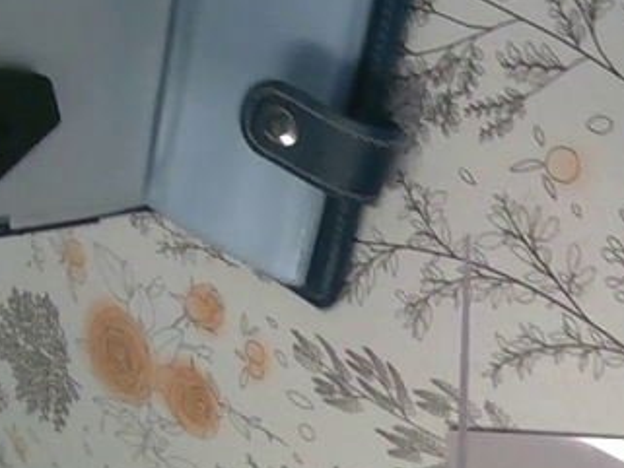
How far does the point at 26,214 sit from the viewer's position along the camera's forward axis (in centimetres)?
26.2

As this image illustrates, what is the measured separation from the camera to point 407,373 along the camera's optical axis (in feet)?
0.803

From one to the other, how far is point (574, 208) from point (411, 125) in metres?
0.052

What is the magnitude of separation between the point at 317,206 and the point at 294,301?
38 millimetres

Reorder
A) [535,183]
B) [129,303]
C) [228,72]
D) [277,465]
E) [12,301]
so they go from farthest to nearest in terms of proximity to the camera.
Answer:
[12,301] → [129,303] → [277,465] → [228,72] → [535,183]

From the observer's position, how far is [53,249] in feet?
1.161

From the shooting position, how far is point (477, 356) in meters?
0.227

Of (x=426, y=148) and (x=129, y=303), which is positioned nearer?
(x=426, y=148)

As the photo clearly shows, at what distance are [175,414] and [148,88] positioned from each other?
0.123 m

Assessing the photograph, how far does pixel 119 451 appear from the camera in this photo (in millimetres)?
352

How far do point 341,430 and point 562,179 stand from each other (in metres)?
0.114

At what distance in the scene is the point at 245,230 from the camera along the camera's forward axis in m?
0.268

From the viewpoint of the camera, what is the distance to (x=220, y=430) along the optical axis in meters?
0.307

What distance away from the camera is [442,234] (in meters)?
0.228

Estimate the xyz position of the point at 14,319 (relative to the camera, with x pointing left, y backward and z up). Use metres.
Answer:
(0.126, -0.384, -0.038)

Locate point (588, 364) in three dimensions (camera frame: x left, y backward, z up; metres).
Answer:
(-0.071, -0.205, -0.033)

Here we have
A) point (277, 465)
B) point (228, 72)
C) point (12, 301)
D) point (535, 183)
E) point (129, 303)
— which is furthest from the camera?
point (12, 301)

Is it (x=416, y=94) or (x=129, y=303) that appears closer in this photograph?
(x=416, y=94)

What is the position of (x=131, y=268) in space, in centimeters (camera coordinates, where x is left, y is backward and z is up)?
(6.5, -32.2, -1.3)

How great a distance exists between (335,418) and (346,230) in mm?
64

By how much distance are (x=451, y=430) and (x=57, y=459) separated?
0.216m

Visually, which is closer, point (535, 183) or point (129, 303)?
point (535, 183)

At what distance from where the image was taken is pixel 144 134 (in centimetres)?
27.9
